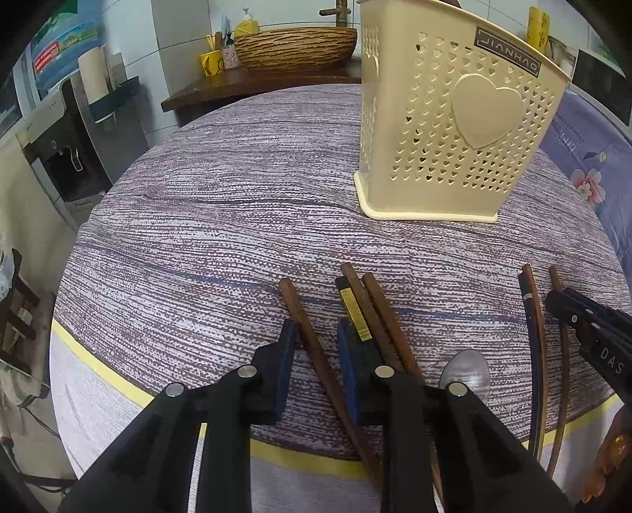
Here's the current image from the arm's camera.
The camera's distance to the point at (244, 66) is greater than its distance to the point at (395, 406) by 470 millimeters.
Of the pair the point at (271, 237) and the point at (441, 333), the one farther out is the point at (271, 237).
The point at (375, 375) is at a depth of 73 millimeters.
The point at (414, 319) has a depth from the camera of 130 millimeters.
